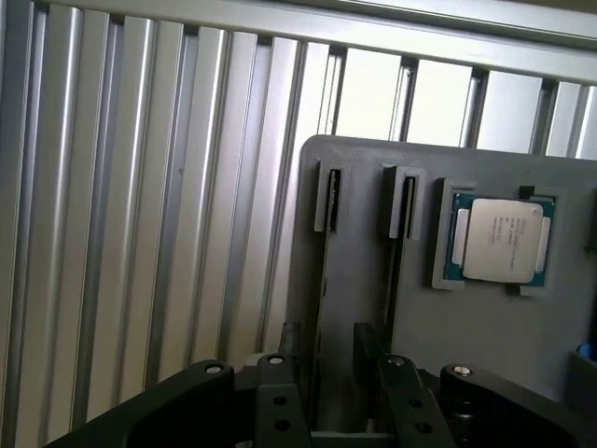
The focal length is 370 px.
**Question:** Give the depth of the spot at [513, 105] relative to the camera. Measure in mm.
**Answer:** about 203 millimeters

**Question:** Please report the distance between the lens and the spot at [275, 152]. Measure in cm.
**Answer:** about 20.4 centimeters

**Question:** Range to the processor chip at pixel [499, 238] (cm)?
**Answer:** about 18.6 centimeters

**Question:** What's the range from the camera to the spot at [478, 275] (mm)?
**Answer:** about 188 millimeters

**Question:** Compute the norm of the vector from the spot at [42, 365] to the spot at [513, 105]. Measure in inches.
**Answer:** about 12.1 inches

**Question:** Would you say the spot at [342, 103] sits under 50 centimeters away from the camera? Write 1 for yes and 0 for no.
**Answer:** 1

